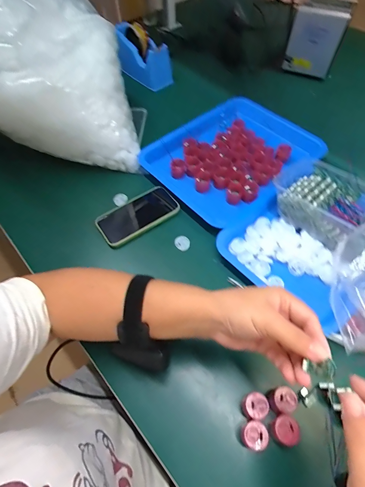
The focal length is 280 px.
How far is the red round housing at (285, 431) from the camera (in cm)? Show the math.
Opposite edges: (284, 414), (284, 446)
Real span ≈ 3.8 cm
Span in the image = 446 - 414 = 32 px
Distance from the camera = focal length * real span / span in the image = 280 * 3.8 / 32 = 33.2 cm
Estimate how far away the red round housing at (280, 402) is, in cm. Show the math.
Opposite edges: (267, 400), (298, 400)
Real span ≈ 3.8 cm
Span in the image = 298 - 267 = 31 px
Distance from the camera = focal length * real span / span in the image = 280 * 3.8 / 31 = 34.3 cm
